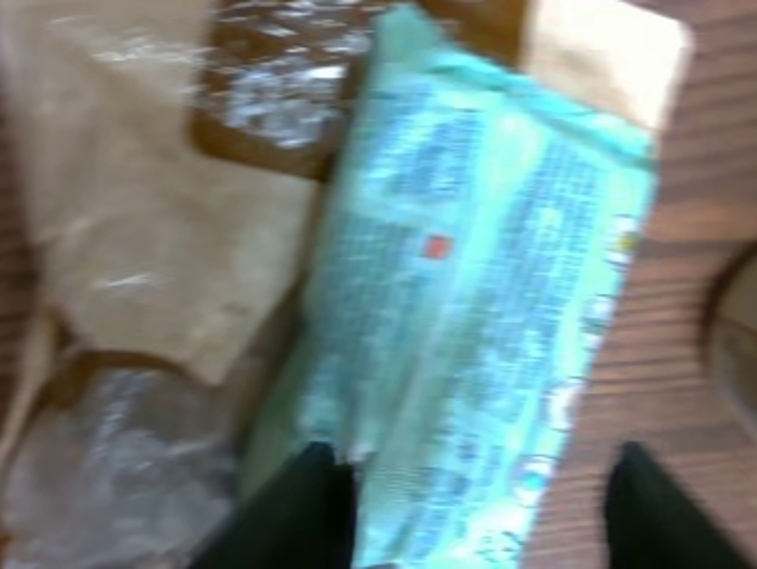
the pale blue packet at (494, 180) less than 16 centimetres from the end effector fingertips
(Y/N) Y
